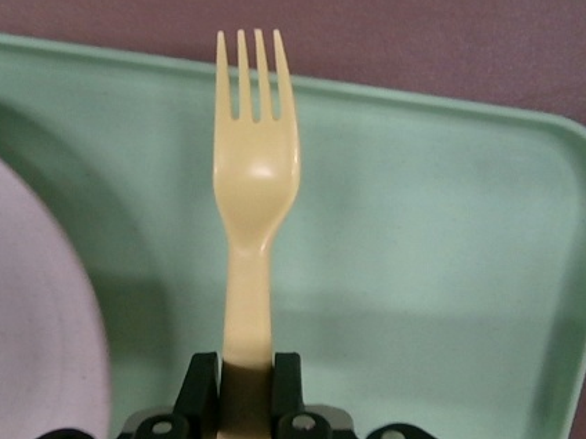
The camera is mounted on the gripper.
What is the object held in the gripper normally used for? Eating food
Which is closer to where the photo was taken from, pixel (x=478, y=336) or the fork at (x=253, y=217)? the fork at (x=253, y=217)
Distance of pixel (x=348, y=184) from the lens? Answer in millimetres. 189 millimeters
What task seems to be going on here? The gripper seems to be picking up or placing a fork at a green tray.
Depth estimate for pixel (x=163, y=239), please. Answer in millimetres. 193 millimeters
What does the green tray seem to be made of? The green tray seems to be made of smooth plastic.
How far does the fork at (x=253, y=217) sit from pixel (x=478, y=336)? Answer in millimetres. 104 millimeters
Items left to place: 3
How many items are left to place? 3 items
